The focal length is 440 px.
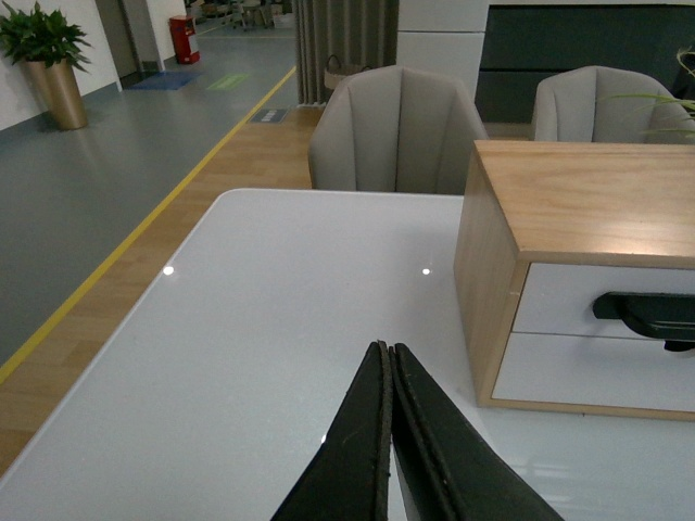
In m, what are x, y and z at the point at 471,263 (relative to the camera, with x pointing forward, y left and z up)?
(0.536, -0.154, 0.004)

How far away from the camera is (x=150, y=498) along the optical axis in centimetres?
40.7

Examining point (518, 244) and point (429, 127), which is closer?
point (518, 244)

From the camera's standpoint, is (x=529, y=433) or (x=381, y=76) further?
(x=381, y=76)

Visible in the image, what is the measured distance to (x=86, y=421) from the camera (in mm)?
477

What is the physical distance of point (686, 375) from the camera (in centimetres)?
41.0

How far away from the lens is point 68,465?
17.17 inches

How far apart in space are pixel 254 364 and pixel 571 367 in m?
0.359

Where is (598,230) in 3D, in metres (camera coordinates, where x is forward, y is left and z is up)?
(0.370, -0.216, 0.031)

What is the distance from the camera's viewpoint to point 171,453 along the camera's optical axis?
446mm

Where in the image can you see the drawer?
[559,296]

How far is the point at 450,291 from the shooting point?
2.155ft

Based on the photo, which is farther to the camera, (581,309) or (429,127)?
(429,127)

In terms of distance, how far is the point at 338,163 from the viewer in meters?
1.060

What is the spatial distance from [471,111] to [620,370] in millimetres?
823

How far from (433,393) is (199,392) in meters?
0.487

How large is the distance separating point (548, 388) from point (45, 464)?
518 millimetres

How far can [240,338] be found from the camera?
0.585m
